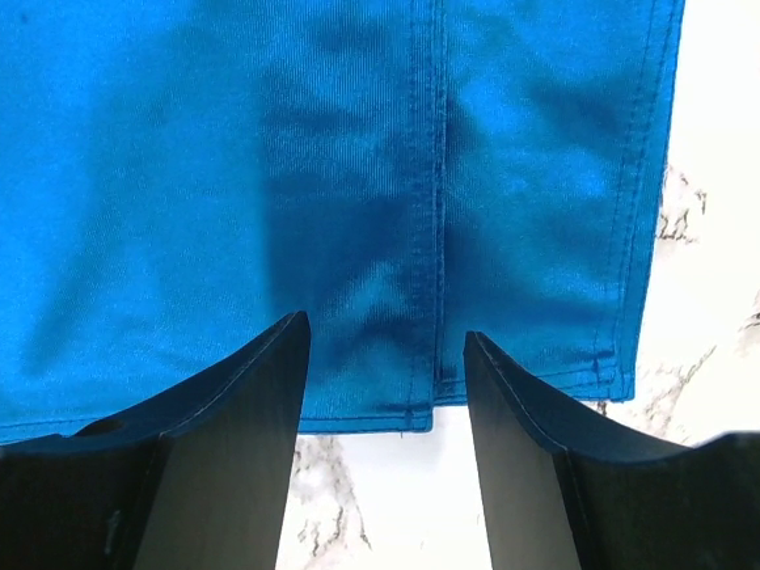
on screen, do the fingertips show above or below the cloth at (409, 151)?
below
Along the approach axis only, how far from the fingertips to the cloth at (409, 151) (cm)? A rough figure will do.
4 centimetres
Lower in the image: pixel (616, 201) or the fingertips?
the fingertips
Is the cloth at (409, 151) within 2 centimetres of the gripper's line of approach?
no
